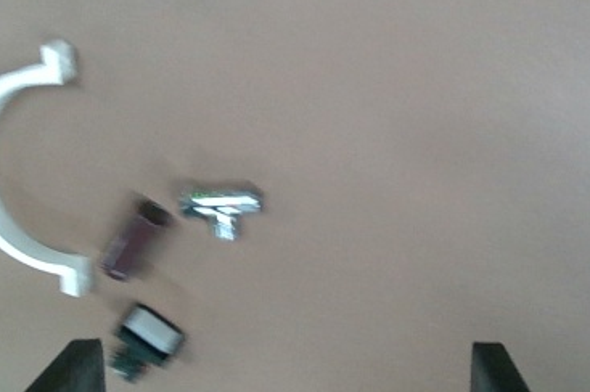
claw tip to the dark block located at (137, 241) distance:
34.7cm
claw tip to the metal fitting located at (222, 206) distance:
31.4cm
